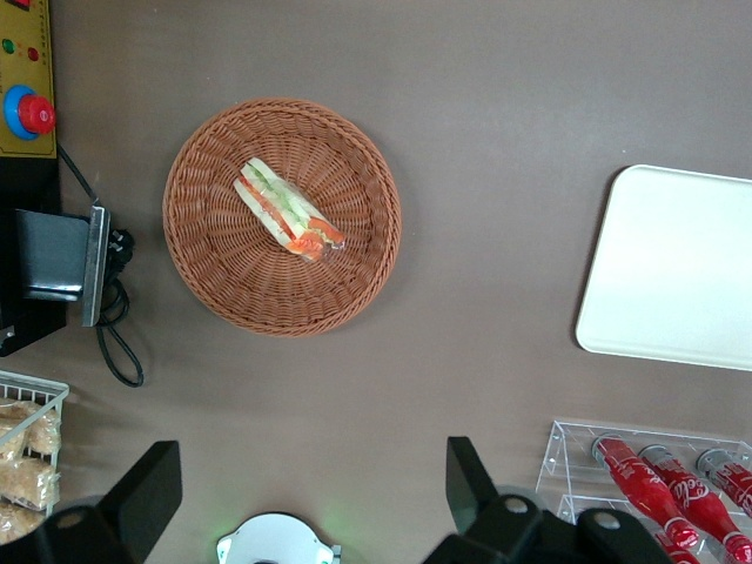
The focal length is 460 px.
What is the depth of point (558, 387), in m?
0.679
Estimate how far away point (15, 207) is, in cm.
53.5
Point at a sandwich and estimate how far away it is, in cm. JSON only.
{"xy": [288, 209], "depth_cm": 49.8}
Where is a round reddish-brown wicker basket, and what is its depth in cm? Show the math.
Position in the image: (200, 270)
Opposite edges: (163, 217), (401, 217)
Size in pixels = 401 − 163 = 238 px
Real size ≈ 28.9 cm
Distance = focal length × real size ÷ size in pixels = 460 × 28.9 ÷ 238 = 55.9 cm
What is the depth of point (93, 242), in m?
0.539
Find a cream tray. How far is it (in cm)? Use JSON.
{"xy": [682, 270], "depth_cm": 63.2}
